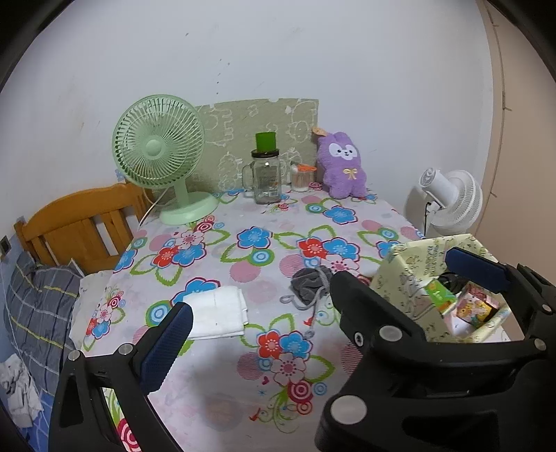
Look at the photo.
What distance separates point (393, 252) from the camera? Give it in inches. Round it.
9 inches
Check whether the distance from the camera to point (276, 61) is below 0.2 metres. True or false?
False
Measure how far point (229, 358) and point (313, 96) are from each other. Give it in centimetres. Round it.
68 centimetres
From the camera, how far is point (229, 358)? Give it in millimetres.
230 millimetres
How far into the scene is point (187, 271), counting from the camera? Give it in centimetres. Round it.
36 centimetres
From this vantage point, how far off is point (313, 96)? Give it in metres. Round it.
0.54 metres
